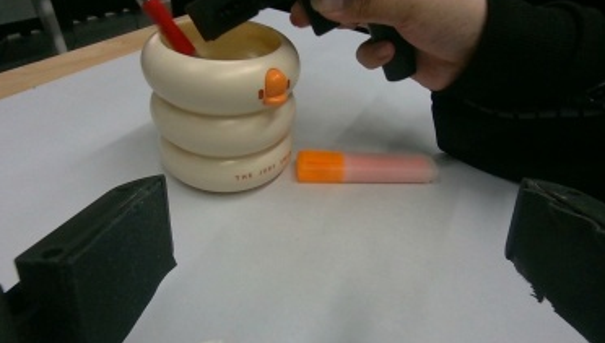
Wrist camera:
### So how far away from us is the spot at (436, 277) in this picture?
223 mm.

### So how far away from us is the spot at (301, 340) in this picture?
183 mm.

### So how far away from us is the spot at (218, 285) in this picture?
203 mm.

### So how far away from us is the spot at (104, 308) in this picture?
64 mm.

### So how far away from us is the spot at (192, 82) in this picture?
203 mm.

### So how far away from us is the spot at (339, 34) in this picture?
559 mm.

